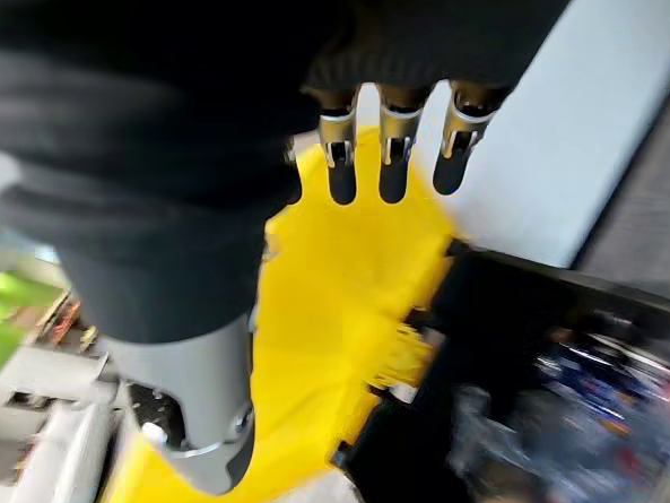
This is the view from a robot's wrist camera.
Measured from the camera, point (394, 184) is 6.8 in away.
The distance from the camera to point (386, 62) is 2.6 in.
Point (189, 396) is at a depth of 2.9 in.
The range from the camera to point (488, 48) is 2.7 in.
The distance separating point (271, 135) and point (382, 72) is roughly 1.0 in.
